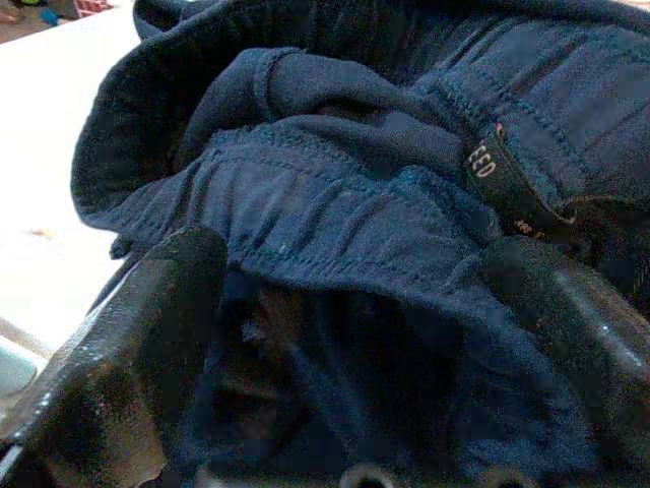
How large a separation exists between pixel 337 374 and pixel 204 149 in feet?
0.259

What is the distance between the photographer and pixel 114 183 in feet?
0.414

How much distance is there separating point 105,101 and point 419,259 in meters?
0.103

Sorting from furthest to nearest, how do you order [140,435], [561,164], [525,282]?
1. [561,164]
2. [525,282]
3. [140,435]

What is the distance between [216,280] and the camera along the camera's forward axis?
9.0cm

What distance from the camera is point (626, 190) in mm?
106

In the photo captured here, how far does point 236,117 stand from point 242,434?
3.65 inches

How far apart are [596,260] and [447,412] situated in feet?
0.193

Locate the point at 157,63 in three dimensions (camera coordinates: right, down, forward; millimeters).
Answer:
(-52, -55, 127)

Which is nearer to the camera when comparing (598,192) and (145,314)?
(145,314)

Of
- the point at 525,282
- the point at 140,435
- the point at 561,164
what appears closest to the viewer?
the point at 140,435

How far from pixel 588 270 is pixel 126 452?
0.083m

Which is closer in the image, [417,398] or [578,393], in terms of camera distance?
[578,393]

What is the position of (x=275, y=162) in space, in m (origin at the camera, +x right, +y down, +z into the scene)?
(-0.014, -0.021, 0.113)

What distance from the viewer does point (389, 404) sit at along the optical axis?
4.21 inches

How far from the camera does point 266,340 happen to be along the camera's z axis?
109mm

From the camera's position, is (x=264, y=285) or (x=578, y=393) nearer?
(x=578, y=393)

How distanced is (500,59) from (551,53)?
0.014 m

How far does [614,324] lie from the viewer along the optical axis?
6.4 cm

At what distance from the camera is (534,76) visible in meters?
0.117

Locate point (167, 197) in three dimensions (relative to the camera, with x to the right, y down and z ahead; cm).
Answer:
(-4.5, -1.2, 11.6)

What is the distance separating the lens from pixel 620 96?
0.107 metres

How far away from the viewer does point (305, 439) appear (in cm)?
11.0
